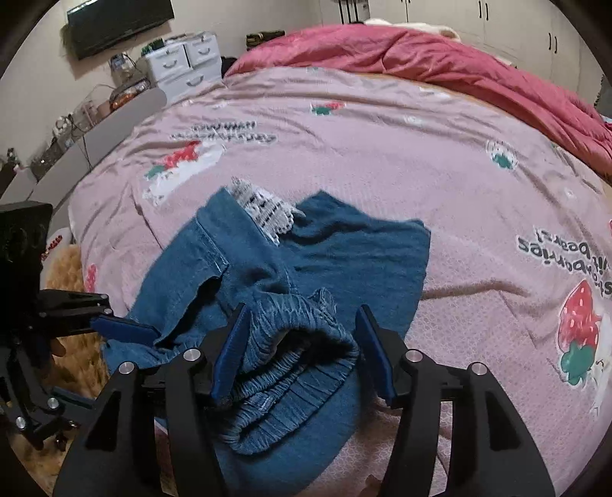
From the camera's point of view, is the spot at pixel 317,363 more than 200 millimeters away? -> no
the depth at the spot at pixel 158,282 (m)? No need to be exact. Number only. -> 0.15
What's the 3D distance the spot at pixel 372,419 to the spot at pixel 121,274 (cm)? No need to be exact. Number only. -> 28
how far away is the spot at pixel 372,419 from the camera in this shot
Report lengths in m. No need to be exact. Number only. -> 0.11
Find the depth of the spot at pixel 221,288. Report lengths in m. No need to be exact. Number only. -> 0.14
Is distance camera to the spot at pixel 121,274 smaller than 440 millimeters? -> yes
